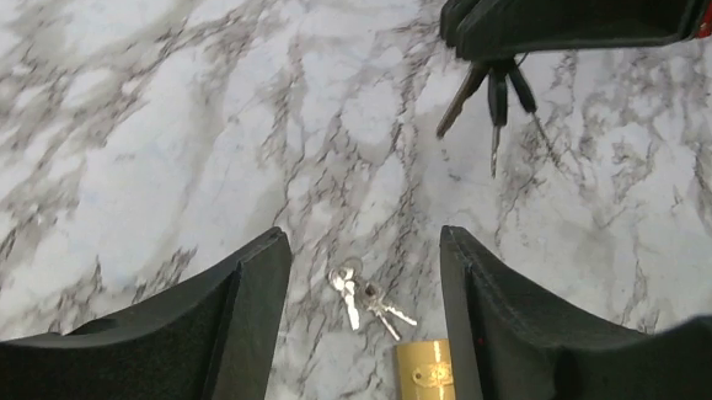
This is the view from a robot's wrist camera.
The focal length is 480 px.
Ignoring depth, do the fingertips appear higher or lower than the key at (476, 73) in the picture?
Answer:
The fingertips are lower in the picture.
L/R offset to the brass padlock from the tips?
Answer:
31 mm to the right, approximately.
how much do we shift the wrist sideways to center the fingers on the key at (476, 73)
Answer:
Something like 40 mm to the right.
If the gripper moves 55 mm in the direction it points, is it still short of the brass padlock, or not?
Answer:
no
